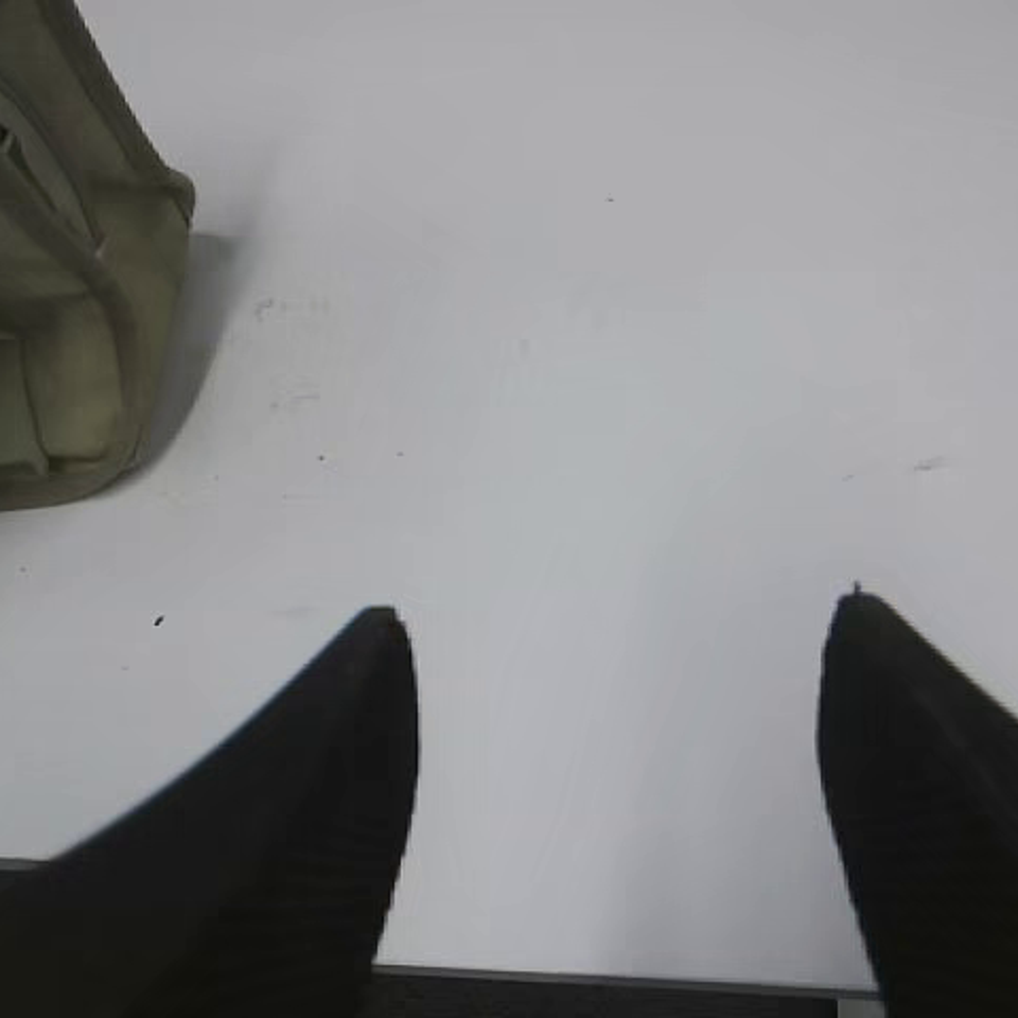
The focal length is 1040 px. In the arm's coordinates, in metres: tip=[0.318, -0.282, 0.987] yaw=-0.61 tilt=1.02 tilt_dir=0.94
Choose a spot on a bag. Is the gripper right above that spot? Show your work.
Bag: pixel (66, 211)
Spot straight below the gripper: (587, 975)
Gap right in the picture: about -0.175 m
Gap up in the picture: about 0.224 m
Picture right, in the arm's axes = (cos(yaw), sin(yaw)) = (cos(-0.61), sin(-0.61)) = (0.820, -0.573)
Picture up, in the arm's axes = (-sin(yaw), cos(yaw)) = (0.573, 0.820)
Move = gap right * picture right + gap up * picture up = -0.175 * (0.820, -0.573) + 0.224 * (0.573, 0.820) = (-0.015, 0.284) m
Target = tip + move = (0.318, -0.282) + (-0.015, 0.284) = (0.303, 0.002) m
Length of the move = sqrt((-0.015)^2 + 0.284^2) = 0.284 m
Lined up (within 0.02 m)? 0.284 >= 0.02, so no
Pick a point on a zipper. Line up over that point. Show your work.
Zipper: pixel (28, 143)
Spot straight below the gripper: (587, 975)
Gap right in the picture: about -0.177 m
Gap up in the picture: about 0.225 m
Picture right, in the arm's axes = (cos(yaw), sin(yaw)) = (cos(-0.61), sin(-0.61)) = (0.820, -0.573)
Picture up, in the arm's axes = (-sin(yaw), cos(yaw)) = (0.573, 0.820)
Move = gap right * picture right + gap up * picture up = -0.177 * (0.820, -0.573) + 0.225 * (0.573, 0.820) = (-0.016, 0.286) m
Target = tip + move = (0.318, -0.282) + (-0.016, 0.286) = (0.302, 0.004) m
Length of the move = sqrt((-0.016)^2 + 0.286^2) = 0.286 m
Lined up before the move (within 0.02 m)? 0.286 >= 0.02, so no
